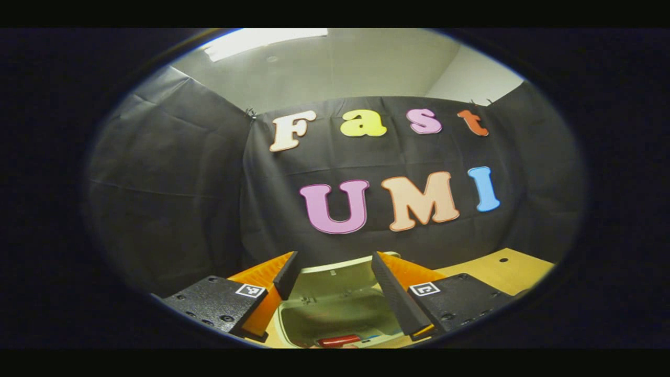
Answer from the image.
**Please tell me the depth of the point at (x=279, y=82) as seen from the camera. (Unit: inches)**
It's about 68.2 inches away.

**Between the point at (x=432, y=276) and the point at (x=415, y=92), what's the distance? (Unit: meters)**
Just about 3.064 meters.

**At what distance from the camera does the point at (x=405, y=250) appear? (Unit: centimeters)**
64.5 centimeters, roughly.

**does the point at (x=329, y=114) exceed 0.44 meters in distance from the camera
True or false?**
True.

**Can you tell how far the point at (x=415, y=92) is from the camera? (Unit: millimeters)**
It's 2085 millimeters away.

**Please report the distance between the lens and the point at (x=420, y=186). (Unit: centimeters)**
About 67.3 centimeters.

